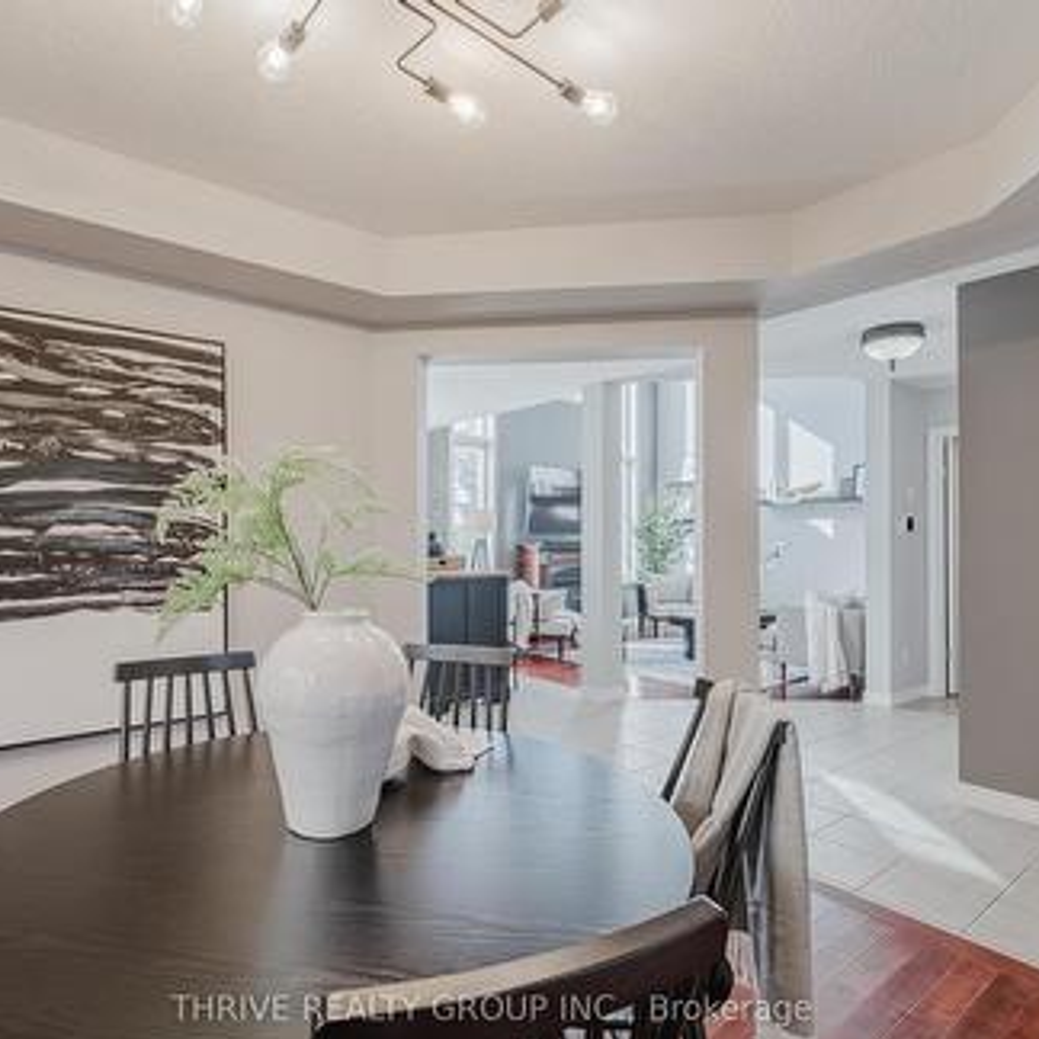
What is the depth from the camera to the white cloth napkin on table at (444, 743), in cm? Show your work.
Edge pixels: (393, 744), (491, 744)
Physical span across the view: about 21.7 cm
Apparent span = 491 - 393 = 98 px
Focal length: about 800 px
Distance = focal length * physical span / apparent span = 800 * 21.7 / 98 = 177.1 cm
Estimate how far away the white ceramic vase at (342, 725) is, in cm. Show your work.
Edge pixels: (332, 610), (332, 839)
Physical span across the view: about 39.7 cm
Apparent span = 839 - 610 = 229 px
Distance = focal length * physical span / apparent span = 800 * 39.7 / 229 = 138.7 cm
